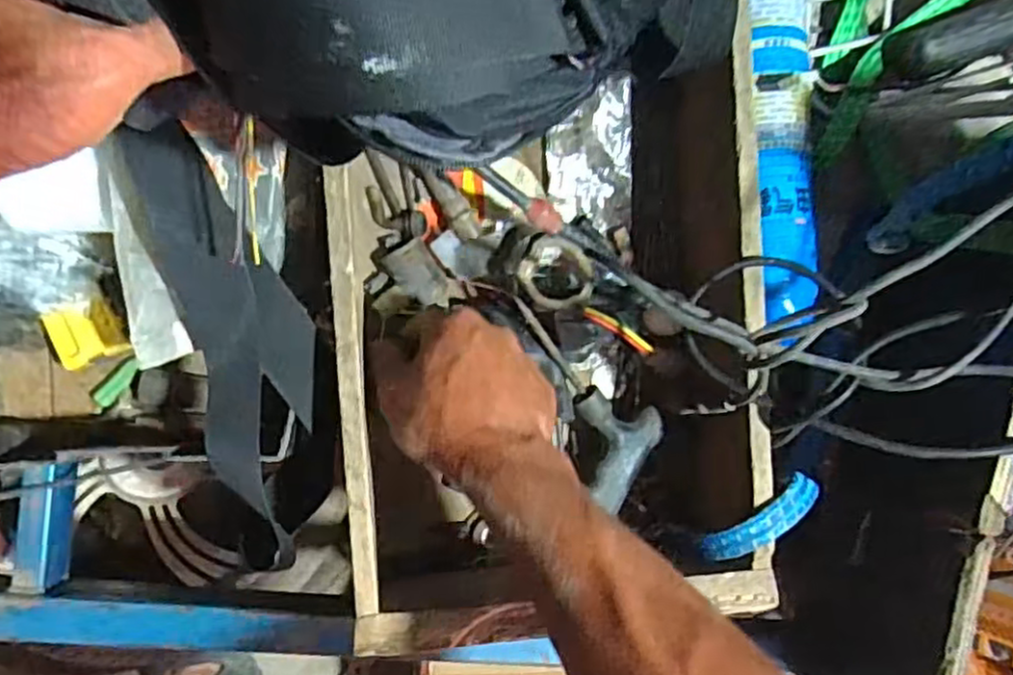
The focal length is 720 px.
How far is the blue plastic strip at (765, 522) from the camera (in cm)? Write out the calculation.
Edge pixels: (705, 559), (818, 484)
Actual size: about 7.8 cm
Size in pixels = sqrt((818 - 705)^2 + (559 - 484)^2) = 136 px
Depth = focal length * actual size / size in pixels = 720 * 7.8 / 136 = 41.3 cm
